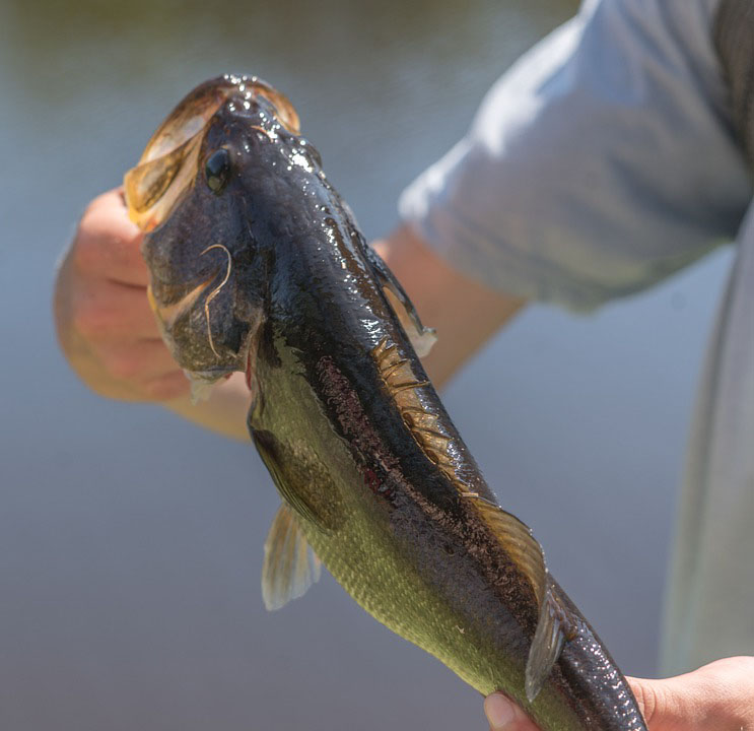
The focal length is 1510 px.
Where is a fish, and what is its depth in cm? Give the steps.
Pixel: (347, 409)
Edges: (169, 115), (555, 729)
Size in the image = √((555 - 169)² + (729 - 115)²) = 725 px
Actual size ≈ 28.0 cm
Depth = focal length · actual size / size in the image = 1510 · 28.0 / 725 = 58.3 cm
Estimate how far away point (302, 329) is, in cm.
58.5
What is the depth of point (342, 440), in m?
0.570
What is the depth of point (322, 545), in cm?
59.8
